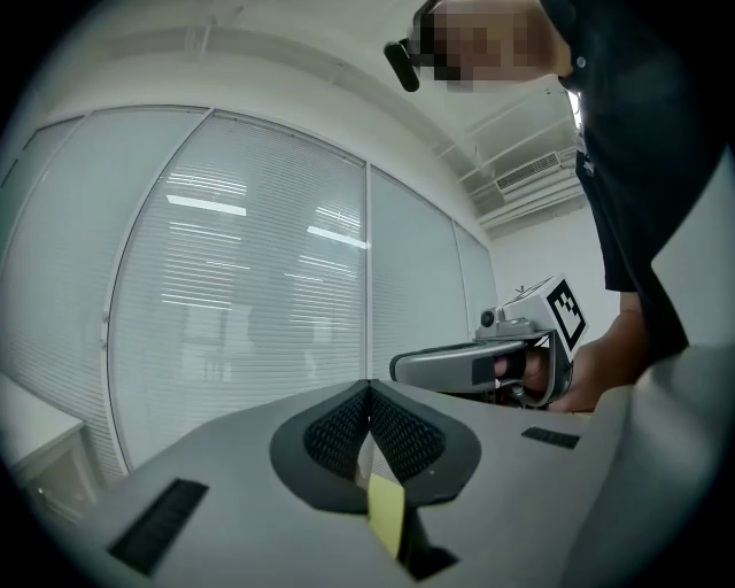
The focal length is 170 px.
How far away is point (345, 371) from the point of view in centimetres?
73.5

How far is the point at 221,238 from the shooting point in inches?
21.43

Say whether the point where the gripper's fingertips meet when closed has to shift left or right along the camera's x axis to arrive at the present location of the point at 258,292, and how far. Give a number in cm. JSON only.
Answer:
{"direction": "left", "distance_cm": 42.9}

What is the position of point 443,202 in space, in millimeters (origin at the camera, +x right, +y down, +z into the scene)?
(805, -1002, 1647)

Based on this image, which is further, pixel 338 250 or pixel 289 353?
pixel 338 250

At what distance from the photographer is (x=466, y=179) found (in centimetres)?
217.5

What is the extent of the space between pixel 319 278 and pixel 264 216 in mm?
373

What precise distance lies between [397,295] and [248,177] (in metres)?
0.99

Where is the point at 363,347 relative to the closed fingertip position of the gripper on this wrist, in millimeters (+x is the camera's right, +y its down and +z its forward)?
(-32, 191, 695)

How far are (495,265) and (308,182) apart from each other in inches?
104.45

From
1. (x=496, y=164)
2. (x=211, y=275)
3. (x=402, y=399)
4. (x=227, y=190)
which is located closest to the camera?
(x=402, y=399)

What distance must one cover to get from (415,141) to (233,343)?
8.557ft

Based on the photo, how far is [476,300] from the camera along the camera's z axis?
160.1 cm

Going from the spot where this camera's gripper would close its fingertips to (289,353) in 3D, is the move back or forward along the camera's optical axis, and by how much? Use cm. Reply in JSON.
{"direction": "forward", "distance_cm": 51.7}

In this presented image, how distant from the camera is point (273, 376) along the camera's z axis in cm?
57.5

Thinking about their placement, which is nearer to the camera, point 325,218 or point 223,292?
point 223,292

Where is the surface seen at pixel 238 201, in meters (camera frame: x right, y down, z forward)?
(-0.565, -0.411, 0.595)

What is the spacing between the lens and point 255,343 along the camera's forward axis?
1.850 ft

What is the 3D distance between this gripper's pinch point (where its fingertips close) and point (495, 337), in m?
0.13

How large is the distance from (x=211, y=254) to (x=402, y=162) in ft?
5.48

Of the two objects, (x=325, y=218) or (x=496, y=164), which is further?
(x=496, y=164)

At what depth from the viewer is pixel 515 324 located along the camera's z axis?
135 mm

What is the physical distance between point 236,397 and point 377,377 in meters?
0.61

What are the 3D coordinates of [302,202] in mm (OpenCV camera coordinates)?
(-326, -462, 768)

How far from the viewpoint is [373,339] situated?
0.84m

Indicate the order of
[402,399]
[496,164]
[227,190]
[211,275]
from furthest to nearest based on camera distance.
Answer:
1. [496,164]
2. [227,190]
3. [211,275]
4. [402,399]

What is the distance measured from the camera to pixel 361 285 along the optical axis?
2.838 ft
